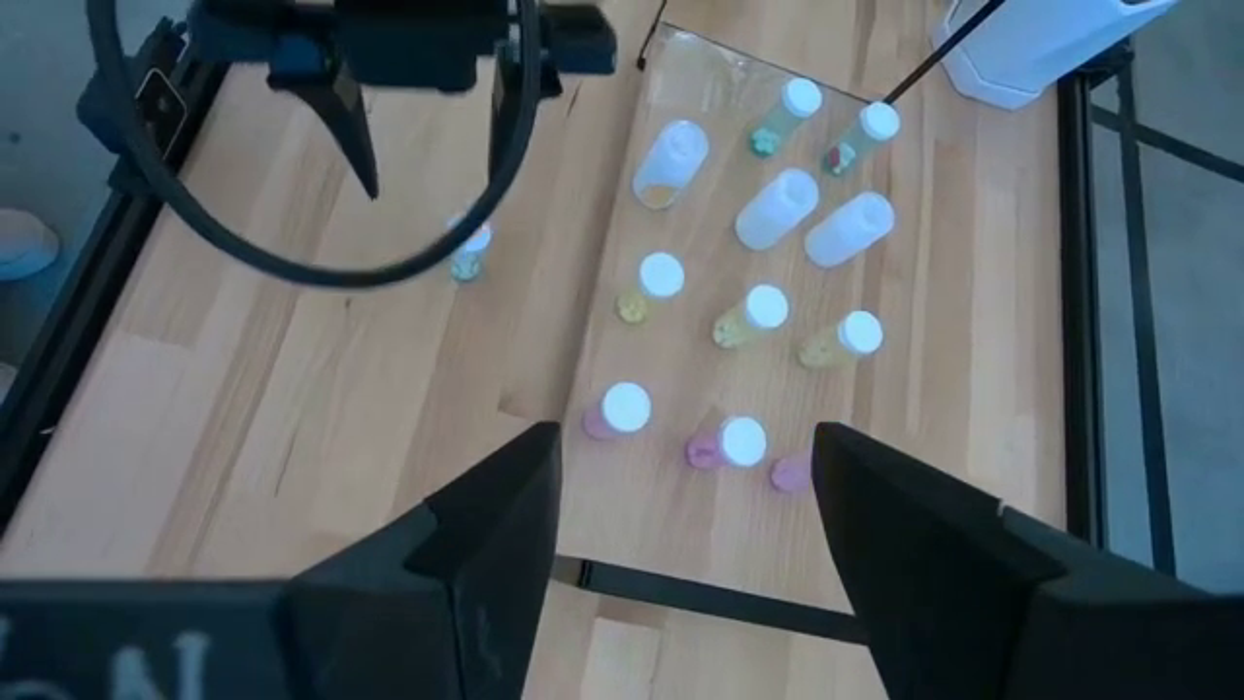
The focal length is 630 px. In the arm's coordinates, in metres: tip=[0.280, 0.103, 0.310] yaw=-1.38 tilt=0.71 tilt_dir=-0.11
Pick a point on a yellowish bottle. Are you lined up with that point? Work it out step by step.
Yellowish bottle: at (759, 314)
Where the gripper would land, going straight down: (516, 522)
Offset right in the picture: about 0.127 m
Offset up in the picture: about 0.117 m
Picture right, in the arm's axes = (cos(yaw), sin(yaw)) = (cos(-1.38), sin(-1.38)) = (0.190, -0.982)
Picture up, in the arm's axes = (-sin(yaw), cos(yaw)) = (0.982, 0.190)
Move = offset right * picture right + offset up * picture up = 0.127 * (0.190, -0.982) + 0.117 * (0.982, 0.190) = (0.139, -0.102) m
New position = tip + move = (0.280, 0.103) + (0.139, -0.102) = (0.419, 0.001) m
Distance to move = sqrt(0.139^2 + (-0.102)^2) = 0.172 m
Lined up (within 0.02 m)? 0.172 >= 0.02, so no
